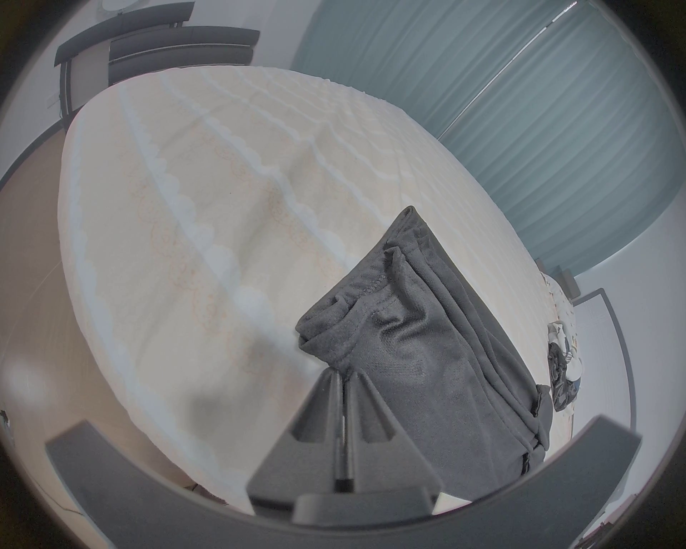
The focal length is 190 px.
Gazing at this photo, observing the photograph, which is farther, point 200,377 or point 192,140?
point 192,140

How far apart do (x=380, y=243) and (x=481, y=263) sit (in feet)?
0.788

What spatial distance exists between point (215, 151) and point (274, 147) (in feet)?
0.199

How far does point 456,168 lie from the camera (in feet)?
2.124

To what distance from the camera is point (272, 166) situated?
5.78 inches

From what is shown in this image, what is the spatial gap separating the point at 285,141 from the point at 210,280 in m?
0.176

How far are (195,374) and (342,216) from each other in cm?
15.3

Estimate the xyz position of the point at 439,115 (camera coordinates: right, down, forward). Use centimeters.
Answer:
(73.4, -121.0, 103.3)

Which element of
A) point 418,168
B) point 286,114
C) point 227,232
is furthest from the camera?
point 418,168

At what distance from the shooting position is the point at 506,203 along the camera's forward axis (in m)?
1.126

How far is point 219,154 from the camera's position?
0.126 meters

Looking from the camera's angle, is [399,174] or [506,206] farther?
[506,206]

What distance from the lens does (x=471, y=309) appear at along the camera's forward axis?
7.55 inches

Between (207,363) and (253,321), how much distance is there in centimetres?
3.2

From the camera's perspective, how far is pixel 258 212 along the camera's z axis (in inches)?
4.75

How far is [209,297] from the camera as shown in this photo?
0.083 metres

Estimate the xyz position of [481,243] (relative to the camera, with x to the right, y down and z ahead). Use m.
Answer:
(0.290, -0.065, 0.331)

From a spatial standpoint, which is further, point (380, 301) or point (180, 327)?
point (380, 301)

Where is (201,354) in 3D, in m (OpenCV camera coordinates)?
(-0.068, 0.038, 0.071)

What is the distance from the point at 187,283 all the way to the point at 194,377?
48 mm

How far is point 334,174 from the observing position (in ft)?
0.609

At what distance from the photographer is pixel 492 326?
0.675 feet

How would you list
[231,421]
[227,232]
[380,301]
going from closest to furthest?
[231,421], [227,232], [380,301]
